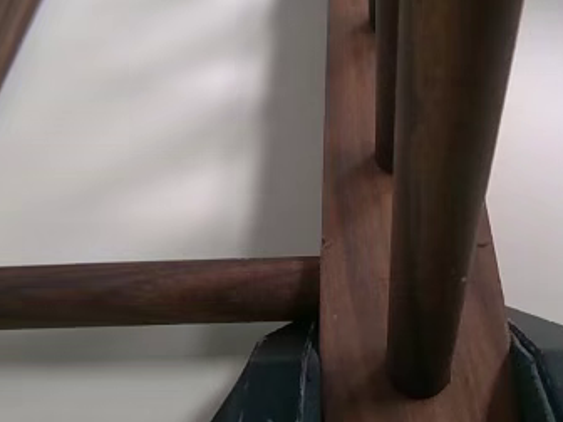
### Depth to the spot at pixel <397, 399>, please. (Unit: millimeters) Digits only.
76

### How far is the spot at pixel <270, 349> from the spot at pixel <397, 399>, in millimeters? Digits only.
16

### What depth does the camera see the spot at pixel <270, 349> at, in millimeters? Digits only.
80

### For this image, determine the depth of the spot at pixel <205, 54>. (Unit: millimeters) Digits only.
168

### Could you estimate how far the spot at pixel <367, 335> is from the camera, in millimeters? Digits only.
83

